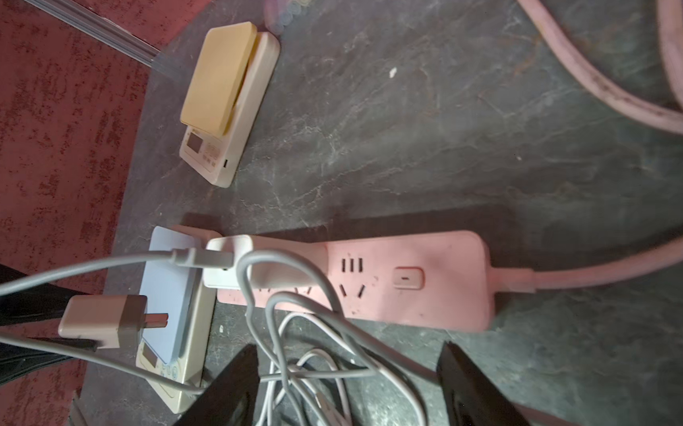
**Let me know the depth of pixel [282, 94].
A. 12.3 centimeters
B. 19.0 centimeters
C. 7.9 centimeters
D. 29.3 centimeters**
D. 29.3 centimeters

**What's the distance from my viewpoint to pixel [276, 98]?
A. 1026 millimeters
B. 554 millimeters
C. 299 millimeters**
C. 299 millimeters

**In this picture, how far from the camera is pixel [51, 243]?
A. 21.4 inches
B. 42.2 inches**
A. 21.4 inches

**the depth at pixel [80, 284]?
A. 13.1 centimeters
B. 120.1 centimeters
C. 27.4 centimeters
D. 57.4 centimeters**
D. 57.4 centimeters

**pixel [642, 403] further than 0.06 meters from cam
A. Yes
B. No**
A. Yes

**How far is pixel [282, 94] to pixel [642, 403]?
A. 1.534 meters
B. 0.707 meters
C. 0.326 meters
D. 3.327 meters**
C. 0.326 meters

